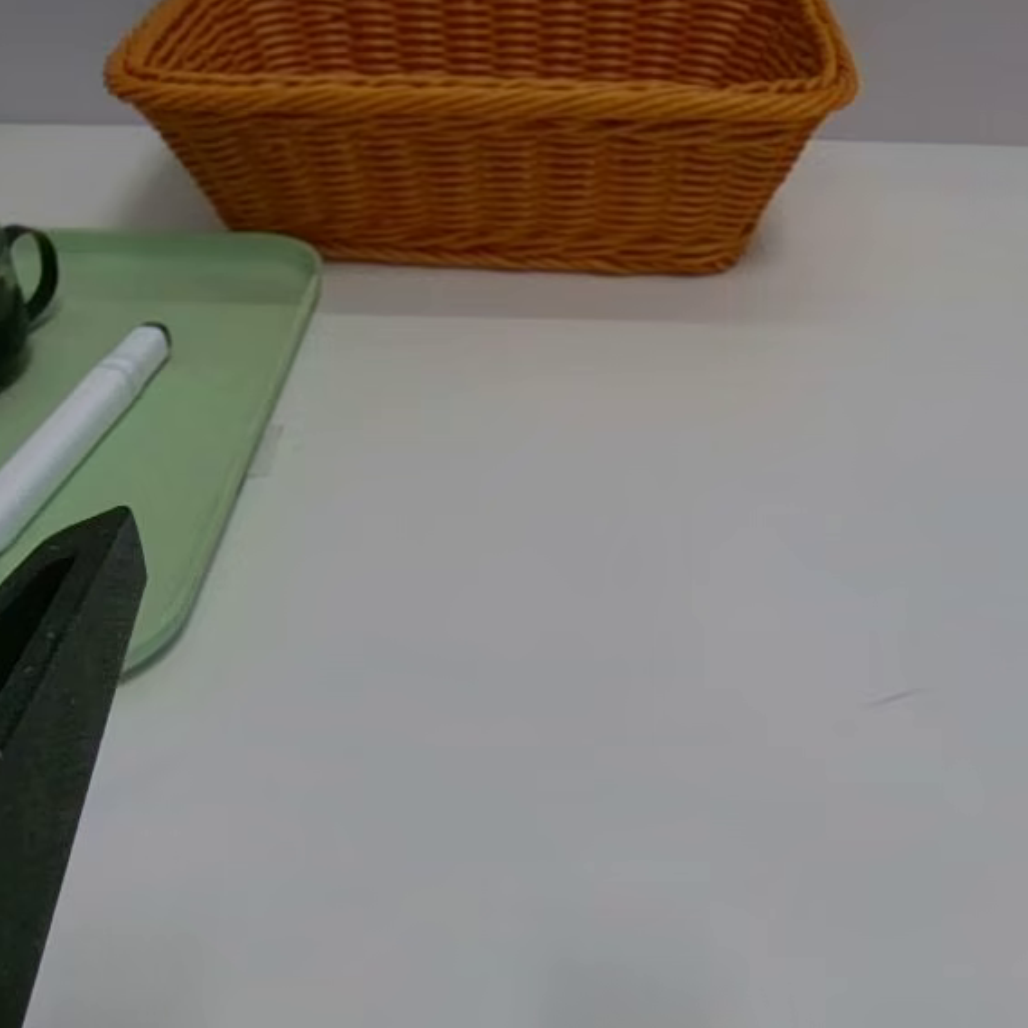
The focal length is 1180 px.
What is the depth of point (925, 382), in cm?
43.7
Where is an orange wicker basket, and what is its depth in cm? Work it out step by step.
Pixel: (434, 111)
Opposite edges: (139, 109), (824, 116)
Size in pixels = sqrt((824 - 139)^2 + (116 - 109)^2) = 685 px
Actual size ≈ 25.5 cm
Distance = focal length * actual size / size in pixels = 1180 * 25.5 / 685 = 43.9 cm
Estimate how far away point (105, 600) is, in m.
0.106
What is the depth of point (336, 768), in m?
0.298
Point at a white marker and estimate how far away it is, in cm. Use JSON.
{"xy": [33, 472], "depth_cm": 37.1}
